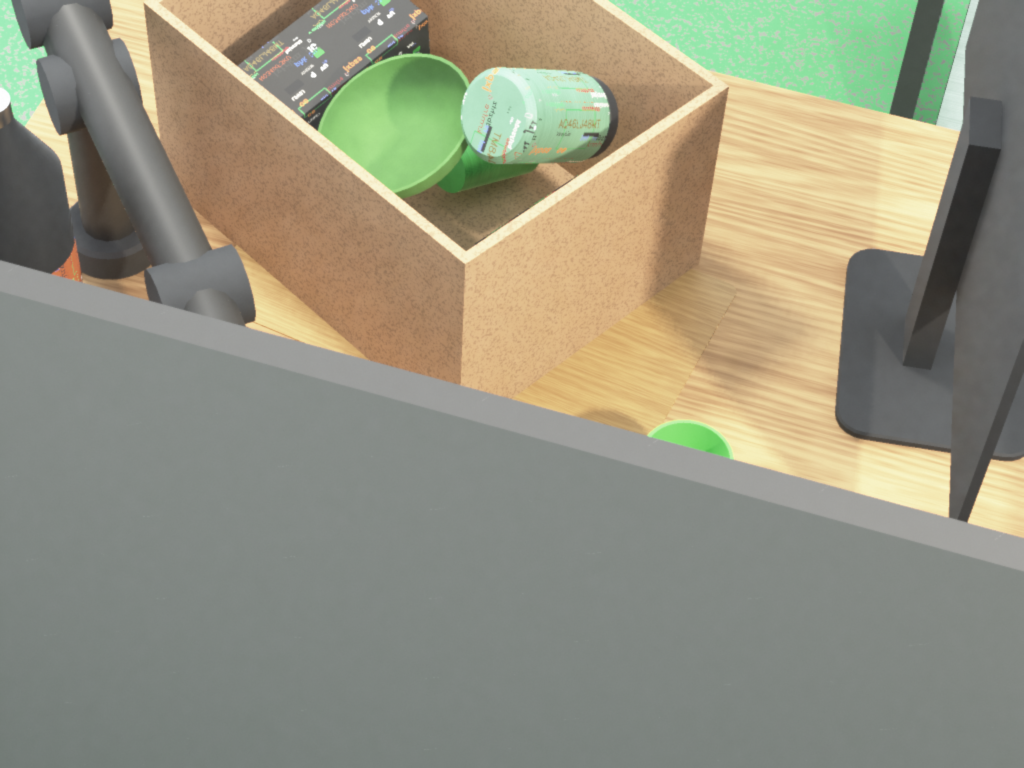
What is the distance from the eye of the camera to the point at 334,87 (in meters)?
1.796

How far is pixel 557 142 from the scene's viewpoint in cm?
168.0

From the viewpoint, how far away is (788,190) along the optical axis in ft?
6.410

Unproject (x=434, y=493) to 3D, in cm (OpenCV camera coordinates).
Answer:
(-4.2, 5.9, 111.3)

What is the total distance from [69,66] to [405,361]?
36.7 centimetres

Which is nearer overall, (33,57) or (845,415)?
(845,415)

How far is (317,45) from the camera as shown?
1.816 metres

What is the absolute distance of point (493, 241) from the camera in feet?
5.239

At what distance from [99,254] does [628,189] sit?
476 millimetres

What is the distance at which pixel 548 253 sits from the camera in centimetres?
166.7

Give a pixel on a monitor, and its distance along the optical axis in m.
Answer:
(966, 257), 1.696 m

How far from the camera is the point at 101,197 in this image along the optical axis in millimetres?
1785

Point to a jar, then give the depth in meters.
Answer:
[538, 116], 1.647 meters

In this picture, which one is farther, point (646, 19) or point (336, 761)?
point (646, 19)

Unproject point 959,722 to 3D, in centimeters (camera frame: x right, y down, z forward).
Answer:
(24.3, 18.4, 112.5)

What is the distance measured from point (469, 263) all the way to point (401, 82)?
264mm

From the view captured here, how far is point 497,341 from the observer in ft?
5.564

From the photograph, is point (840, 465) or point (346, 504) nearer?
point (346, 504)

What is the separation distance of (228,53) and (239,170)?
134mm
